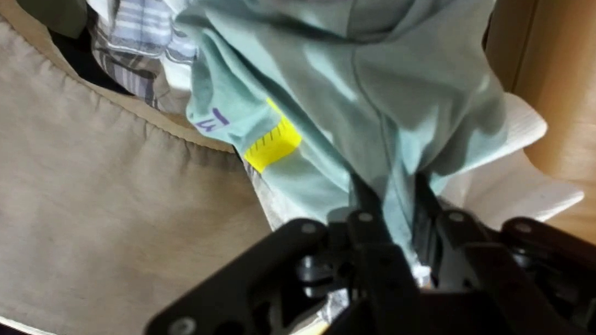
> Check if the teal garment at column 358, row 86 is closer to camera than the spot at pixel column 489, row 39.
yes
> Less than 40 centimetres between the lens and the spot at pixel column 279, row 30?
yes
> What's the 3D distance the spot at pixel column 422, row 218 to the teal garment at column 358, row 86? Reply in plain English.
Close to 5.7 centimetres.
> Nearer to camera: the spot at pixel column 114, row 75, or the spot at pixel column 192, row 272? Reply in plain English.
I'd say the spot at pixel column 192, row 272.
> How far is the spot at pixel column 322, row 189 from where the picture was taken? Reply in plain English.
Close to 19.4 centimetres.
